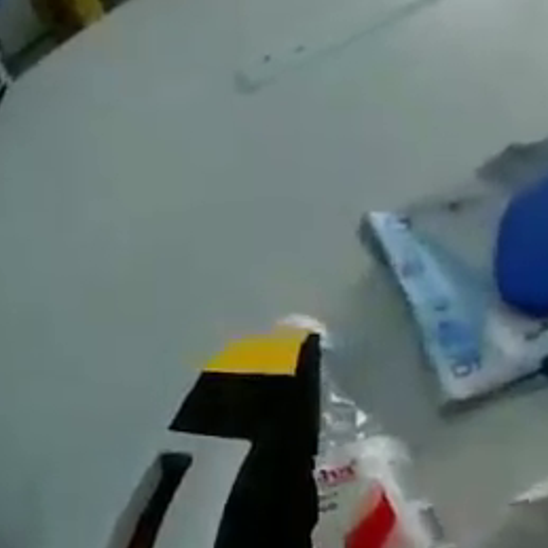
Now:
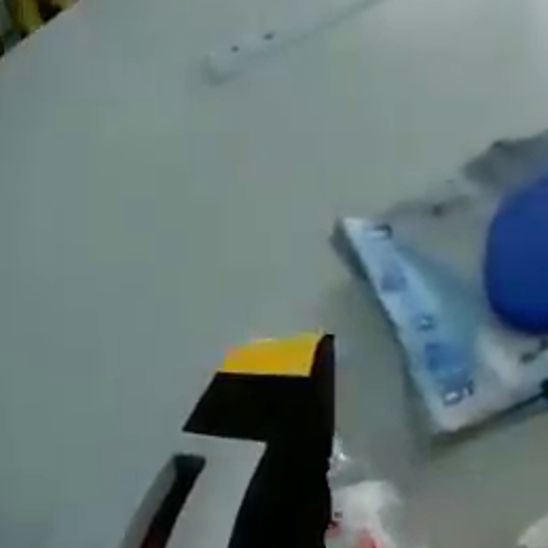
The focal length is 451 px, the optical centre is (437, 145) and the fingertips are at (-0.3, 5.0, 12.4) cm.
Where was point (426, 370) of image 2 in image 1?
[439, 346]
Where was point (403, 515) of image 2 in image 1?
[411, 471]
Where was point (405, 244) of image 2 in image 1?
[423, 236]
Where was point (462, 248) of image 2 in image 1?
[475, 241]
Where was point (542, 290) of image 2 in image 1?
[546, 279]
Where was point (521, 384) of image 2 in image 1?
[524, 359]
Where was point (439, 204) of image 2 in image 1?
[454, 201]
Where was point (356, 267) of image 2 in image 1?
[379, 255]
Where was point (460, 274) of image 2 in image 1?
[472, 263]
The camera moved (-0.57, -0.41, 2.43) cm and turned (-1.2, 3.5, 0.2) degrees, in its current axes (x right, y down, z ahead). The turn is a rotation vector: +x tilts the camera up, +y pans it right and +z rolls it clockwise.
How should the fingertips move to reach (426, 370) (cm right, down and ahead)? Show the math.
Match in image 1: (439, 346)
Lens distortion: too large to triangulate
Depth by eye ≈ 16.0 cm
Right of the camera ≈ -0.4 cm
Down from the camera ≈ 8.8 cm
Offset = (right, down, depth) − fingertips = (-0.4, 8.8, 16.0) − (-0.3, 5.0, 12.4) = (-0.1, 3.8, 3.6) cm
Would the fingertips close on that exact spot? no
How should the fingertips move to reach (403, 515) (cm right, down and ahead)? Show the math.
Match in image 1: (411, 471)
Lens distortion: too large to triangulate
Depth by eye ≈ 13.1 cm
Right of the camera ≈ -1.4 cm
Down from the camera ≈ 14.4 cm
Offset = (right, down, depth) − fingertips = (-1.4, 14.4, 13.1) − (-0.3, 5.0, 12.4) = (-1.1, 9.4, 0.7) cm
Would the fingertips close on that exact spot? no
